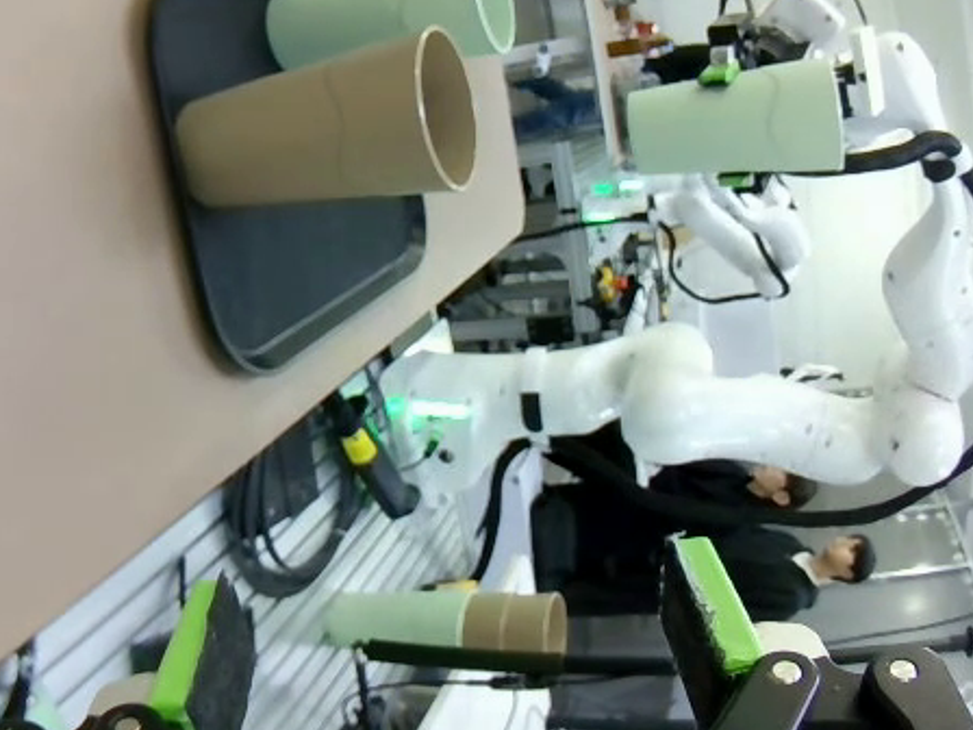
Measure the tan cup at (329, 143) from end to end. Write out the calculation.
Actual span ≈ 16.5 cm
Edges: (190, 185), (471, 101)
Span in the image = √((471 - 190)² + (185 - 101)²) = 293 px
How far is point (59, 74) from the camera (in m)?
0.358
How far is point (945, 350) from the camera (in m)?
0.768
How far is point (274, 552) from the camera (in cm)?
71.5
